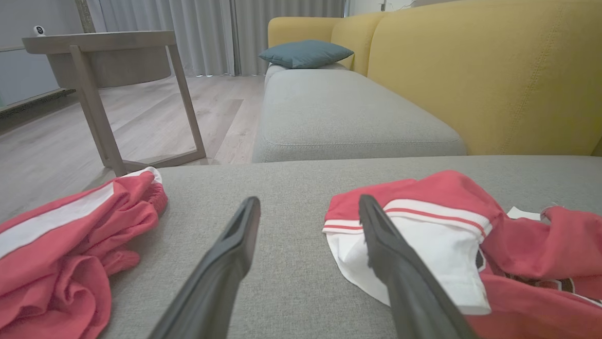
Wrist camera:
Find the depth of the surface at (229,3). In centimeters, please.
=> approximately 320.1 centimeters
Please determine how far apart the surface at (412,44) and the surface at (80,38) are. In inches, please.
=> approximately 44.6 inches
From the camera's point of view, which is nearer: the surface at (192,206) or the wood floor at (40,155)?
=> the surface at (192,206)
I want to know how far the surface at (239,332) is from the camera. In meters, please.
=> approximately 0.183 meters
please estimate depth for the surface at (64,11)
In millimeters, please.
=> approximately 2514 millimeters
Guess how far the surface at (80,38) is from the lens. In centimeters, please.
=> approximately 70.7 centimeters
